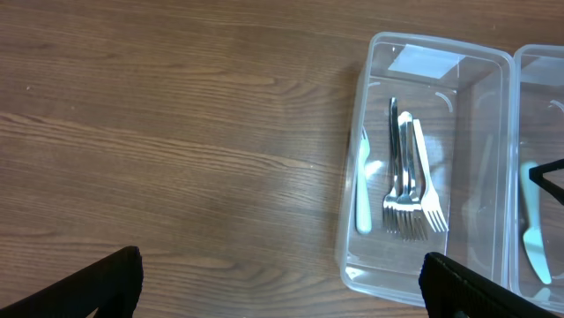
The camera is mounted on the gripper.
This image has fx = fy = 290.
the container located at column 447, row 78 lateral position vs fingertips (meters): 0.25 right
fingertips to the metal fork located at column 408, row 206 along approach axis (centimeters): 27
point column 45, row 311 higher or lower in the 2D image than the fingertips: lower
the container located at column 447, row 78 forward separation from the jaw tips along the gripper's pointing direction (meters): 0.37
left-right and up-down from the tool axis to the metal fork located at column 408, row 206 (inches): 7 right, 7 down
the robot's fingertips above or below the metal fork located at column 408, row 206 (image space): below
